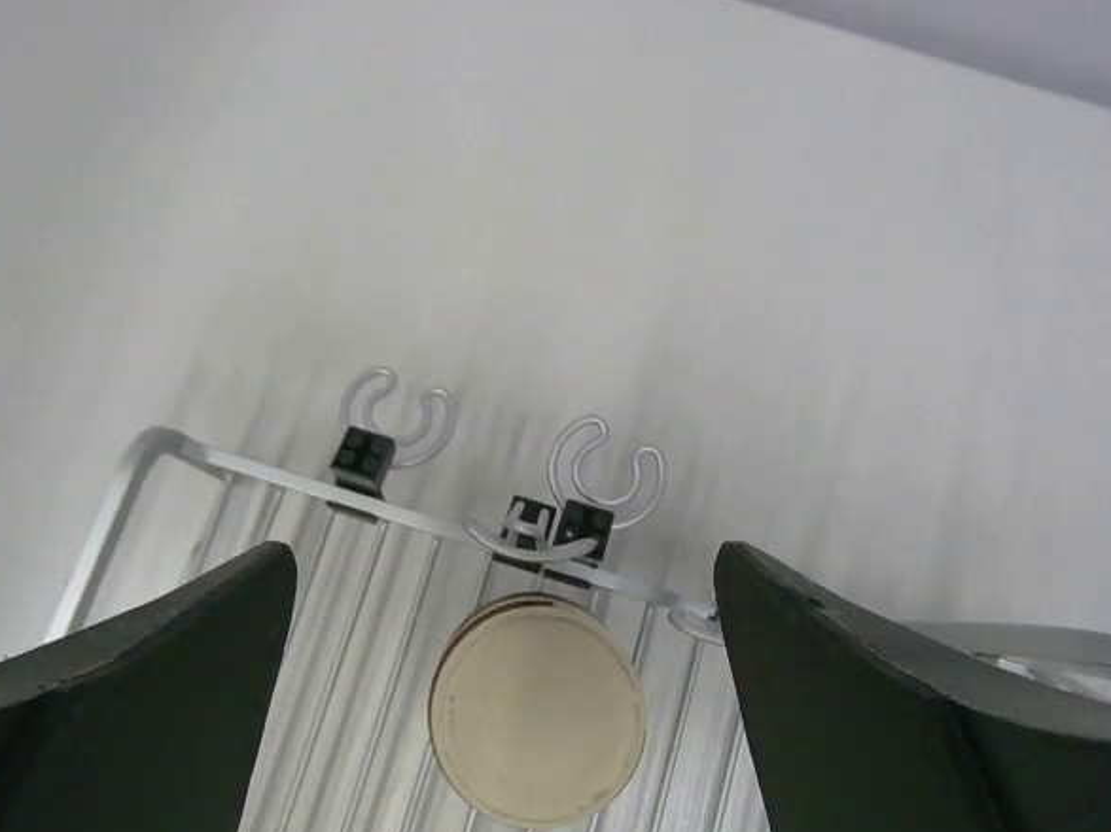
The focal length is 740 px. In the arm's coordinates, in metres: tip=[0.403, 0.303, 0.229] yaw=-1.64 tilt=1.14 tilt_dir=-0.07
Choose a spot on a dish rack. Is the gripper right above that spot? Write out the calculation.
Dish rack: at (356, 817)
Going straight down, the gripper lands at: (503, 594)
Error right in the image ≈ -0.065 m
Error up in the image ≈ -0.090 m
Image right, in the arm's axes = (cos(yaw), sin(yaw)) = (cos(-1.64), sin(-1.64)) = (-0.069, -0.998)
Image up, in the arm's axes = (-sin(yaw), cos(yaw)) = (0.998, -0.069)
Move = error right × image right + error up × image up = -0.065 × (-0.069, -0.998) + (-0.090) × (0.998, -0.069) = (-0.085, 0.071) m
New position = tip + move = (0.403, 0.303) + (-0.085, 0.071) = (0.318, 0.374) m
Distance to move = √((-0.085)² + 0.071²) = 0.111 m
Lined up (within 0.02 m)? 0.111 ≥ 0.02, so no
